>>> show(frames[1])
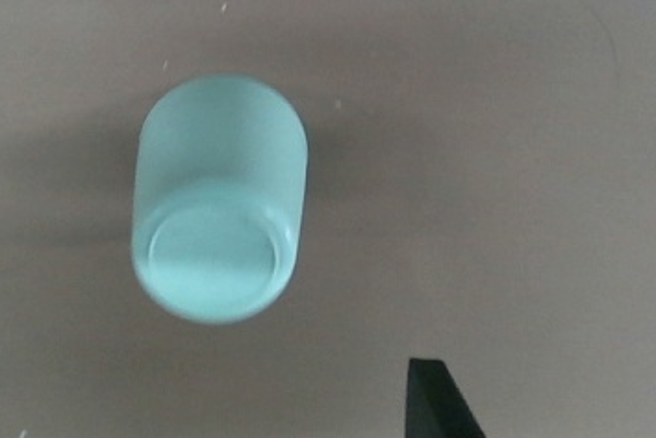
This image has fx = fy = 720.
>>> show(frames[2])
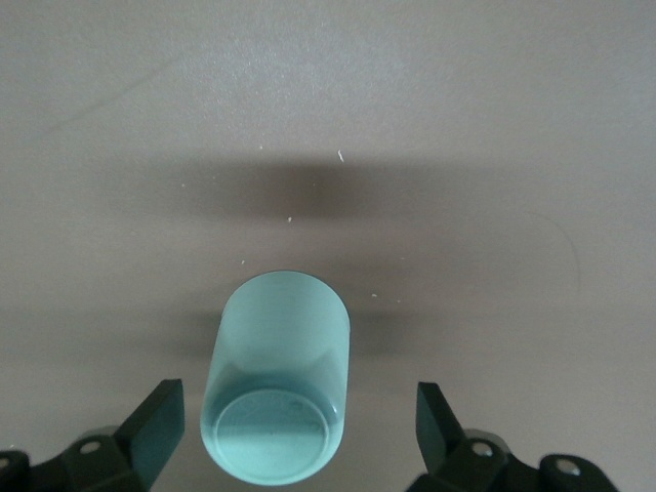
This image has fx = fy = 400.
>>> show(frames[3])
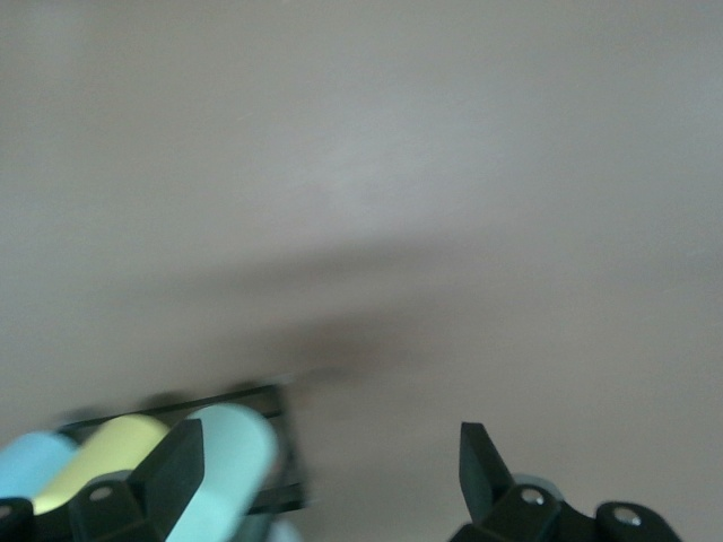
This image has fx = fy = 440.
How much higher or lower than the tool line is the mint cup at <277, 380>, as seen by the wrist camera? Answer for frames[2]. 13 millimetres up
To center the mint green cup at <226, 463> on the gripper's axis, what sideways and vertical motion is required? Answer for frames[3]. 85 millimetres to the left; 90 millimetres down
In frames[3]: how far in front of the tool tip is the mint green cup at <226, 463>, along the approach 133 millimetres
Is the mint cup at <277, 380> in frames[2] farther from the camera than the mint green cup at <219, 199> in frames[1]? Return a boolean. false
